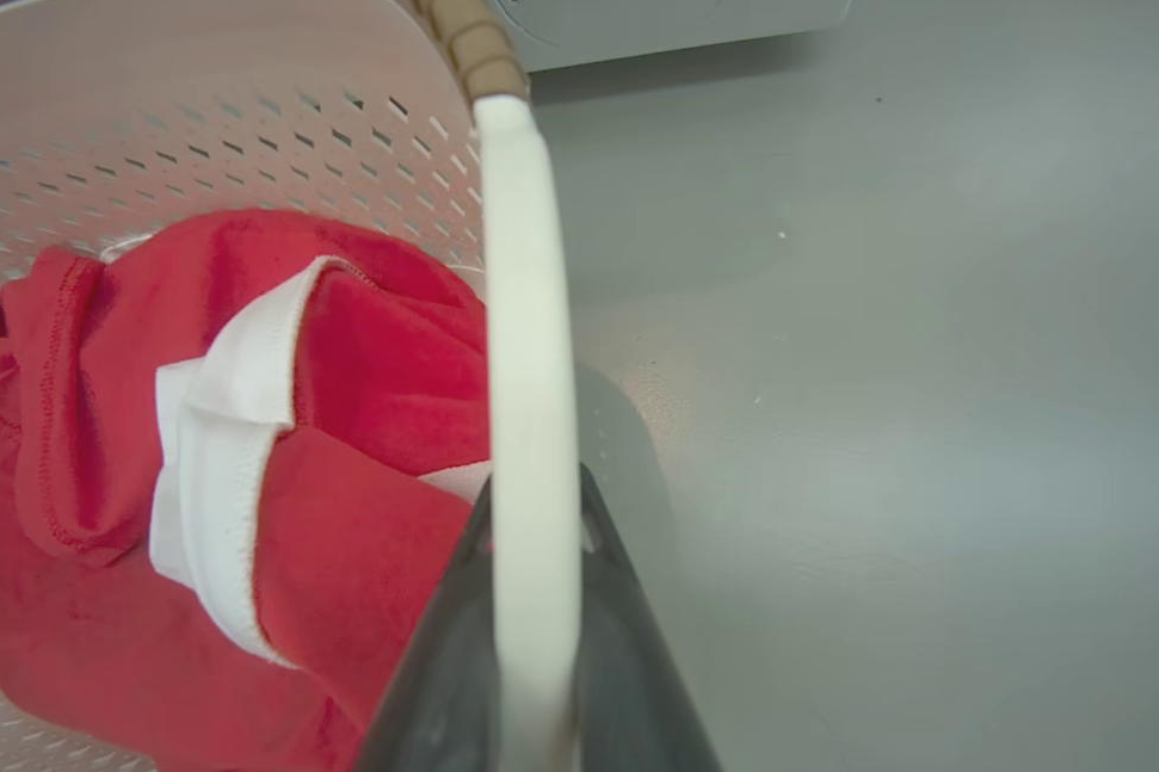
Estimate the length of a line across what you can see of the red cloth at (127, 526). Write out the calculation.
Real size ≈ 19.7 cm
Opposite edges: (38, 716), (276, 212)
Size in the image = √((276 − 38)² + (716 − 212)²) = 557 px
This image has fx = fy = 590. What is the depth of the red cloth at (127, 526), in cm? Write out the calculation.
Depth = focal length × real size ÷ size in the image = 590 × 19.7 ÷ 557 = 20.9 cm
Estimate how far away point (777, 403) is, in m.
0.227
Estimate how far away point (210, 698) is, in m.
0.170
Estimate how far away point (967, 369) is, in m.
0.215
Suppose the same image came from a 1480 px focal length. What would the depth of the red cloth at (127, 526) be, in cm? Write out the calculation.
Depth = focal length × real size ÷ size in the image = 1480 × 19.7 ÷ 557 = 52.3 cm
